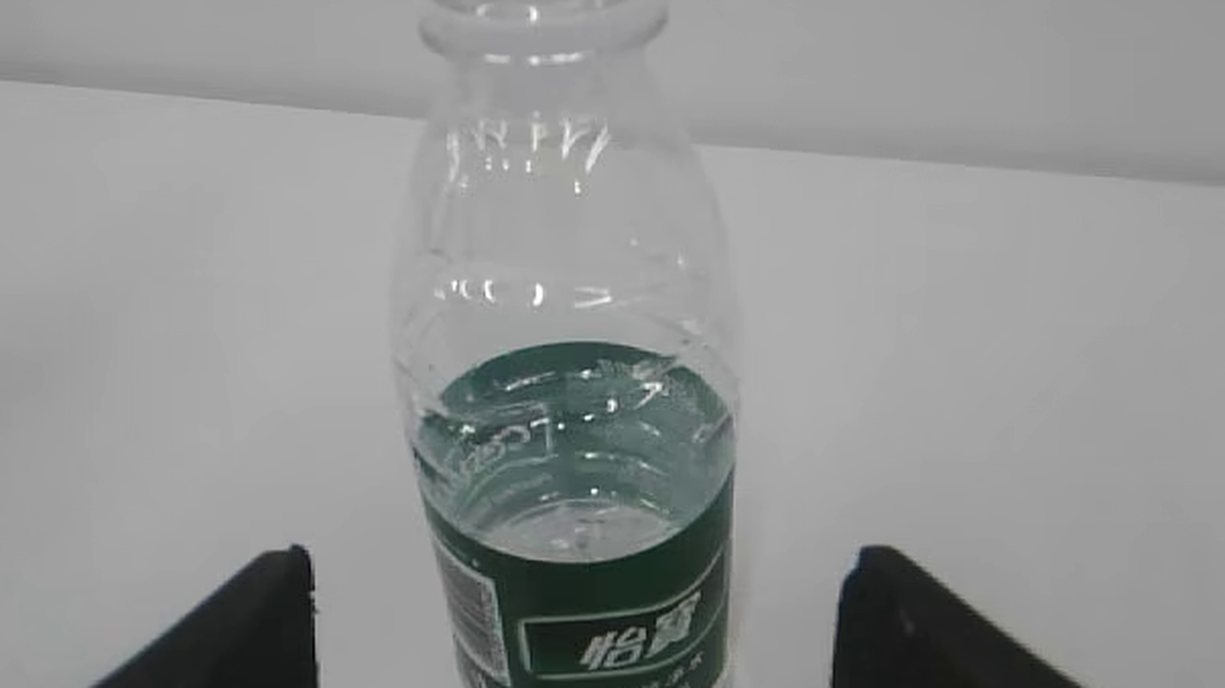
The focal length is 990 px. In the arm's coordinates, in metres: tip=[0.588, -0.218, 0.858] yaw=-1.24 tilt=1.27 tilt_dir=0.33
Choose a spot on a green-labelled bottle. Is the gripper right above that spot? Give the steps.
Green-labelled bottle: at (579, 615)
Spot straight below the gripper: below the image
Offset right in the image ≈ 0.003 m
Offset up in the image ≈ 0.027 m
Image right, in the arm's axes = (cos(yaw), sin(yaw)) = (cos(-1.24), sin(-1.24)) = (0.325, -0.946)
Image up, in the arm's axes = (-sin(yaw), cos(yaw)) = (0.946, 0.325)
Move = offset right × image right + offset up × image up = 0.003 × (0.325, -0.946) + 0.027 × (0.946, 0.325) = (0.027, 0.006) m
Goal = tip + move = (0.588, -0.218) + (0.027, 0.006) = (0.615, -0.212) m
Distance to move = √(0.027² + 0.006²) = 0.028 m
Lined up (within 0.02 m)? 0.028 ≥ 0.02, so no
